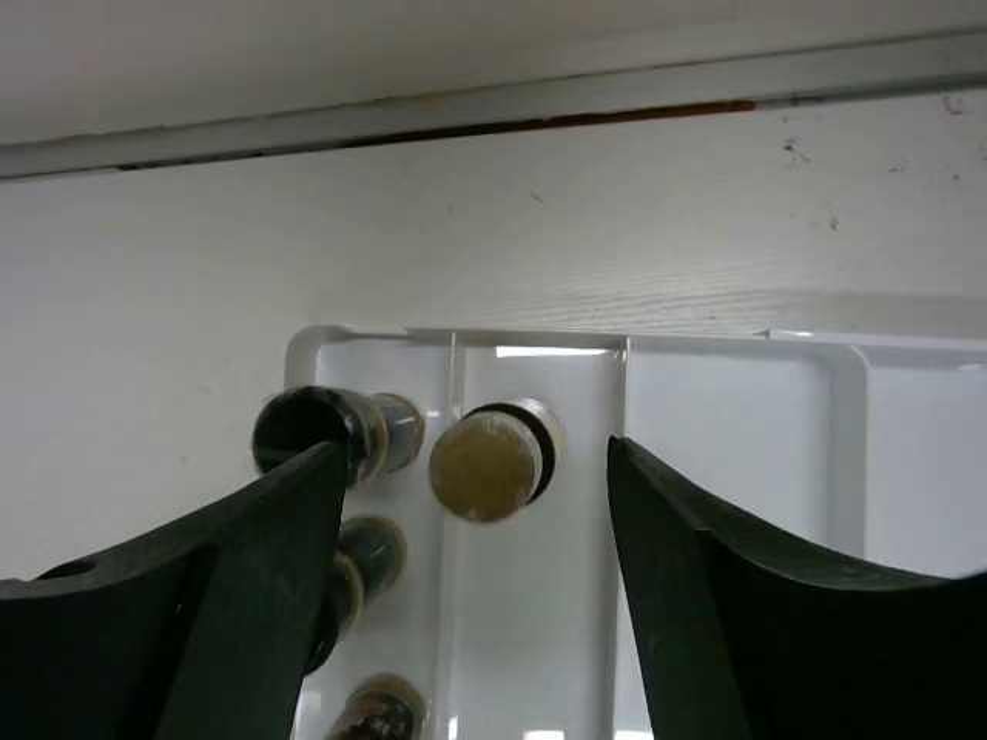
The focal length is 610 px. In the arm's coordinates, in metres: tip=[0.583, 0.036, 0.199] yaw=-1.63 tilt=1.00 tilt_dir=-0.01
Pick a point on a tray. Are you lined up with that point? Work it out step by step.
Tray: at (848, 440)
Going straight down, the gripper lands at: (476, 453)
Error right in the picture ≈ 0.158 m
Error up in the picture ≈ 0.003 m
Picture right, in the arm's axes = (cos(yaw), sin(yaw)) = (cos(-1.63), sin(-1.63)) = (-0.059, -0.998)
Picture up, in the arm's axes = (-sin(yaw), cos(yaw)) = (0.998, -0.059)
Move = error right * picture right + error up * picture up = 0.158 * (-0.059, -0.998) + 0.003 * (0.998, -0.059) = (-0.006, -0.158) m
New position = tip + move = (0.583, 0.036) + (-0.006, -0.158) = (0.577, -0.122) m
Distance to move = sqrt((-0.006)^2 + (-0.158)^2) = 0.158 m
Lined up (within 0.02 m)? 0.158 >= 0.02, so no
